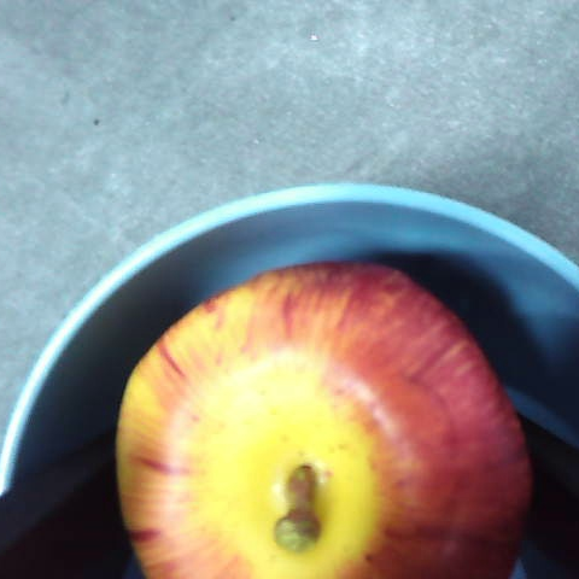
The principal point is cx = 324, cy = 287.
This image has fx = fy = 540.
Input: Suppose the fingertips of the gripper sit at the origin. Along the camera axes, x forward, y left, z up, where is the apple, in cm?
Output: -4.6, 0.2, 1.0
